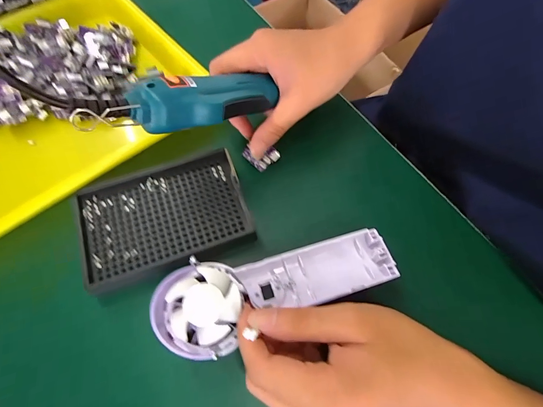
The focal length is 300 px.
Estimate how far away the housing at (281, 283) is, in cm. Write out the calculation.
Edges: (153, 332), (377, 230)
Actual size ≈ 18.1 cm
Size in pixels = √((377 - 153)² + (332 - 230)²) = 246 px
Depth = focal length · actual size / size in pixels = 300 · 18.1 / 246 = 22.1 cm
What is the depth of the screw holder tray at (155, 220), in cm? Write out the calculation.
Edges: (81, 248), (242, 194)
Actual size ≈ 14.4 cm
Size in pixels = √((242 - 81)² + (248 - 194)²) = 170 px
Depth = focal length · actual size / size in pixels = 300 · 14.4 / 170 = 25.4 cm
